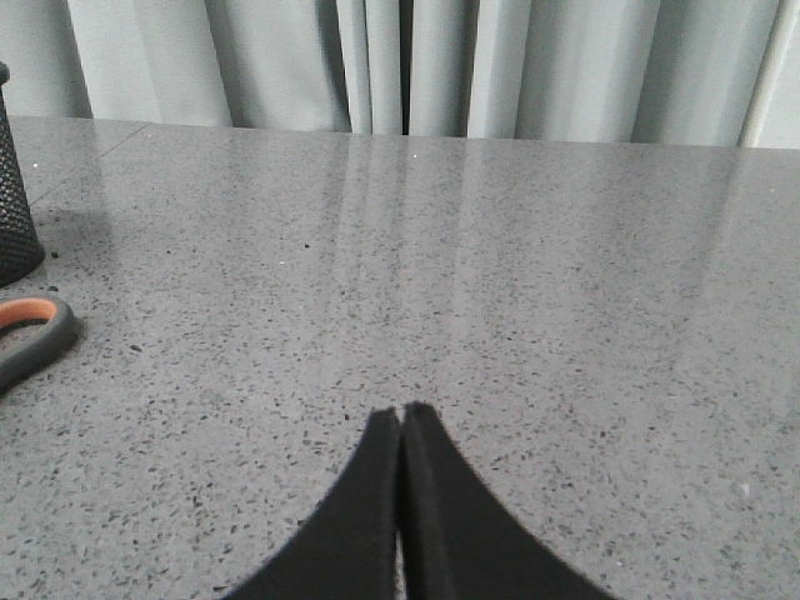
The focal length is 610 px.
Does the scissors at [38, 350] lie left or right of the jaws?
Options: left | right
=> left
How far is it, along the gripper's heading, from the fingertips to the scissors at [38, 350]?
Options: 4.6 cm | 12.1 cm | 7.5 cm
=> 12.1 cm
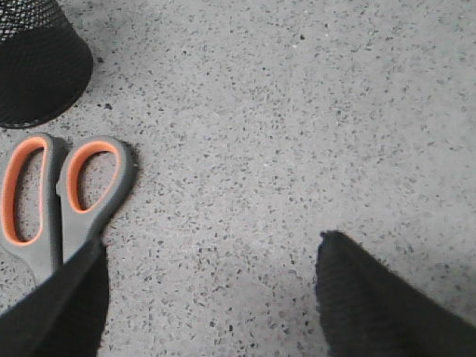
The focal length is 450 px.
Does the scissors lie left or right of the jaws?
Options: left | right
=> left
How far is it, along the gripper's heading, from the fingertips to the scissors?
Options: 11.3 cm | 18.8 cm
=> 11.3 cm
